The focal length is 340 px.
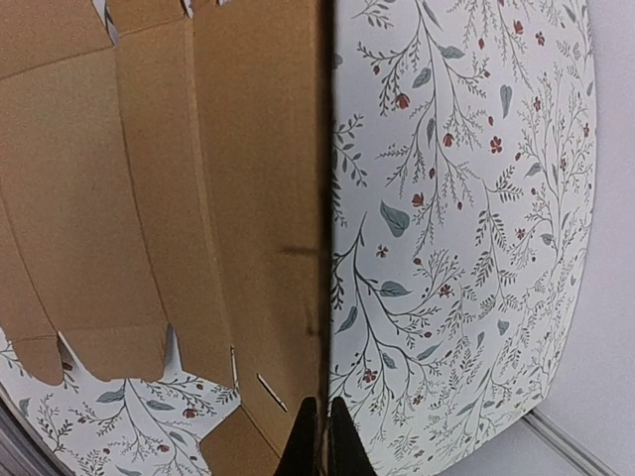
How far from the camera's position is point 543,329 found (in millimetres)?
403

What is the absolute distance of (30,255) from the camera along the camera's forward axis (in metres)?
0.161

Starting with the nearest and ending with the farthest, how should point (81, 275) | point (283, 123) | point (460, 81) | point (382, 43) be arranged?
point (283, 123), point (81, 275), point (382, 43), point (460, 81)

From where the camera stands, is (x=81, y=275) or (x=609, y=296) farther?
(x=609, y=296)

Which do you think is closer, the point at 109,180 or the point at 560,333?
the point at 109,180

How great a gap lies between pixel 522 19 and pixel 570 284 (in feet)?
1.197

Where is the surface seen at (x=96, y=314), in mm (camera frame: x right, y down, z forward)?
(-150, 53, 191)

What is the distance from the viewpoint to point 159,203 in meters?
0.182

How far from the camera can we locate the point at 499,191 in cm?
28.9

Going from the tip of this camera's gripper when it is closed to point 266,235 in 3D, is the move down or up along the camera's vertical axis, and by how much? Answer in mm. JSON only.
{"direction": "up", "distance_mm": 53}

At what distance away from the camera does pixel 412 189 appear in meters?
0.253

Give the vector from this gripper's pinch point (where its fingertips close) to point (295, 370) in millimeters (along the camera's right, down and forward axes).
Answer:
(-11, 4, 42)

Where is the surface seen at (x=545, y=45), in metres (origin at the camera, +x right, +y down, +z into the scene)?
(0.240, -0.202, 0.264)

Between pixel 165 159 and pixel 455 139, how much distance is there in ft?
0.712

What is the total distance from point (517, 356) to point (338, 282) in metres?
0.325

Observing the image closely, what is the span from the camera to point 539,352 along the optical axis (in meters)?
0.423

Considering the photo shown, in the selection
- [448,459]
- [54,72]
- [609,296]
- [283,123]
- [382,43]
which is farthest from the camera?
[448,459]

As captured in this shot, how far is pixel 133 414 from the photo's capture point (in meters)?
0.225

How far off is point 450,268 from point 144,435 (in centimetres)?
31.5

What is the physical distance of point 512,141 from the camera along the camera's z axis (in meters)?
0.278

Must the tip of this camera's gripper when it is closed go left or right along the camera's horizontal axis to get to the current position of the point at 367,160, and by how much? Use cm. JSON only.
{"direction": "right", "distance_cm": 3.3}

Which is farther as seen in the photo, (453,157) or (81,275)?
(453,157)

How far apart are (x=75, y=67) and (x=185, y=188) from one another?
100 mm

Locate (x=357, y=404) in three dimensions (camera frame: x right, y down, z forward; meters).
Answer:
(0.038, 0.165, 0.304)

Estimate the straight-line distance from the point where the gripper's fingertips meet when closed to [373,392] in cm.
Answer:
24.2

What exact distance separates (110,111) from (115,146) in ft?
0.066

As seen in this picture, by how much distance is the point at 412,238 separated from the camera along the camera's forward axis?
0.874 ft
